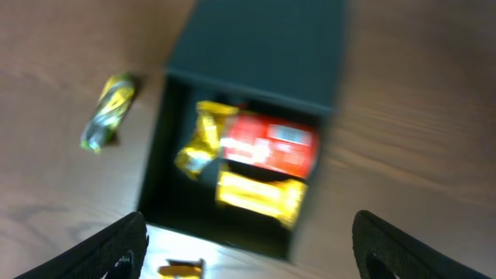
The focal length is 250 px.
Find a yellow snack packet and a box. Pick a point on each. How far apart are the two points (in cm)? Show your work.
Yellow snack packet: pixel (273, 198), depth ≈ 32.5 cm
Box: pixel (257, 55), depth ≈ 29.6 cm
Offset in the image plane ≈ 17.7 cm
Depth offset = 32.5 - 29.6 = 2.9 cm
Straight-line distance = √(offset in the image plane² + depth offset²) = √(17.7² + 2.9²) = 17.9 cm
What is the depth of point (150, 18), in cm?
36.5
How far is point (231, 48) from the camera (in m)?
0.299
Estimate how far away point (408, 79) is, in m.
0.341
